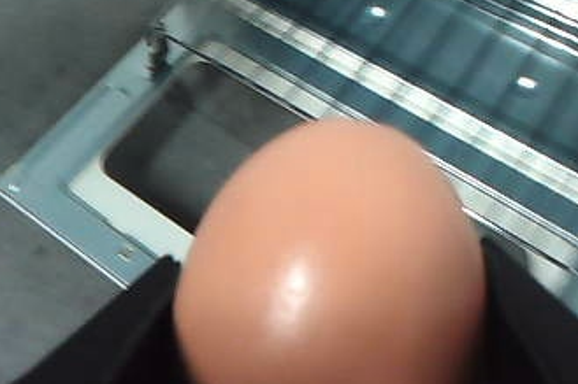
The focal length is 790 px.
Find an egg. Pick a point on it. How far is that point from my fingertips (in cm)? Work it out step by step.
Where the fingertips would meet: pixel (329, 273), depth ~ 12.3 cm
Egg: pixel (331, 300), depth ~ 8.9 cm
Forward = object depth - fingertip depth = 8.9 - 12.3 = -3.4 cm
Right of the fingertips ~ 0.0 cm
Down from the fingertips ~ -0.5 cm
Distance = sqrt(forward**2 + right**2 + down**2) = sqrt((-3.4)**2 + 0.0**2 + (-0.5)**2) = 3.4 cm
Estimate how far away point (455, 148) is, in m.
0.43
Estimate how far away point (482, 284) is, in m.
0.10
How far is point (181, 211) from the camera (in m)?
0.46
